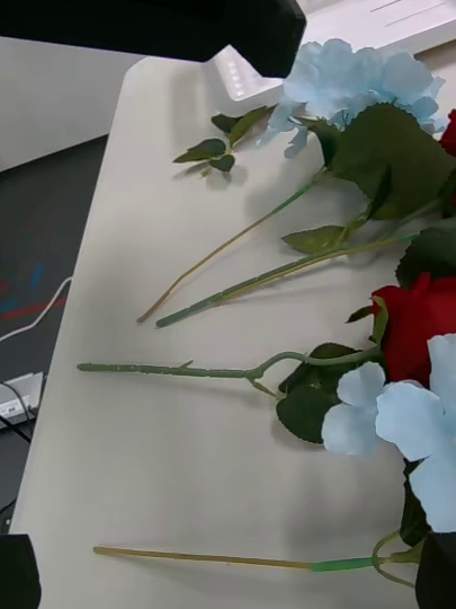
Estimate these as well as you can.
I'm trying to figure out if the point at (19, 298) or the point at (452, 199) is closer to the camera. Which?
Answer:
the point at (452, 199)
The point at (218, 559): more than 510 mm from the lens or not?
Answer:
no
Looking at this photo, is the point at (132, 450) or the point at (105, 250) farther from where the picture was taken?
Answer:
the point at (105, 250)
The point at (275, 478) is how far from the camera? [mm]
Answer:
270 mm
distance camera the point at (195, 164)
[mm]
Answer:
540 mm
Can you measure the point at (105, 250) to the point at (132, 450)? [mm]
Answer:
246 mm
